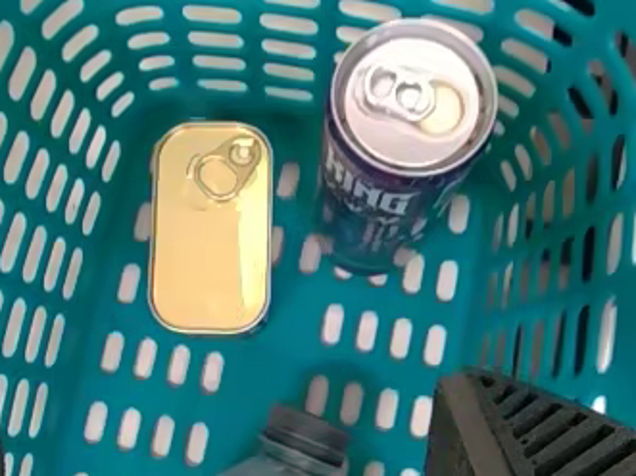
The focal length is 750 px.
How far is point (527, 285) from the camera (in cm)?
31.9
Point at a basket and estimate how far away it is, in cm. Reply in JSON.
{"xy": [22, 25], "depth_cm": 28.5}
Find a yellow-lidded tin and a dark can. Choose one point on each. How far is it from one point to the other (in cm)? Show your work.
Yellow-lidded tin: at (210, 277), depth: about 34.4 cm
Dark can: at (414, 85), depth: about 24.7 cm
Offset in the image plane: about 9.4 cm
Depth offset = 34.4 - 24.7 = 9.7 cm
Straight-line distance = sqrt(offset in the image plane^2 + depth offset^2) = sqrt(9.4^2 + 9.7^2) = 13.5 cm
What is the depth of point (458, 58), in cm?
24.7
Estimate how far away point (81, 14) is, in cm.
31.1
